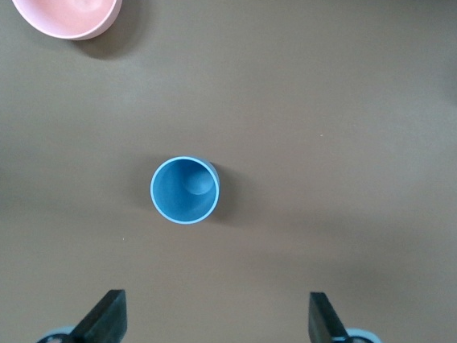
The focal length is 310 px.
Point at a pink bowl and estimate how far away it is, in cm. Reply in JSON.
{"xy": [75, 15], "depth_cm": 41.5}
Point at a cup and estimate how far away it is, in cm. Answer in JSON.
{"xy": [184, 190], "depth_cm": 46.0}
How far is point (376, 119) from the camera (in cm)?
44.3
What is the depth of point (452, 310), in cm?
49.3
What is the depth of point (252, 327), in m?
0.505
